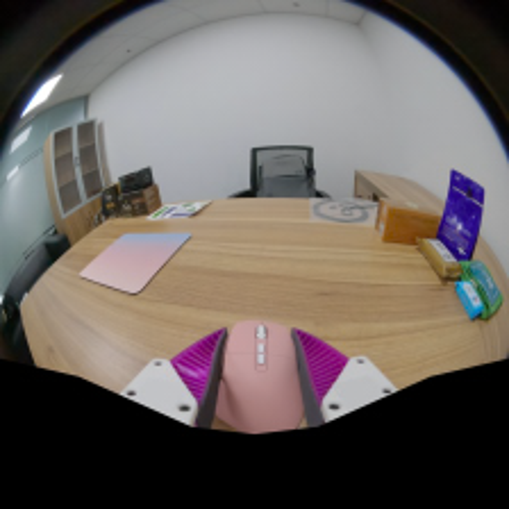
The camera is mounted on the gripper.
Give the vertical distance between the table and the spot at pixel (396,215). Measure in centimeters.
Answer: 6.0 cm
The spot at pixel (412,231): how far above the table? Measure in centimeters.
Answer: 3.1 cm
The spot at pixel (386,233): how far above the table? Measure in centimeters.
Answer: 2.0 cm
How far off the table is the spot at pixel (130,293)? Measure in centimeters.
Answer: 0.0 cm
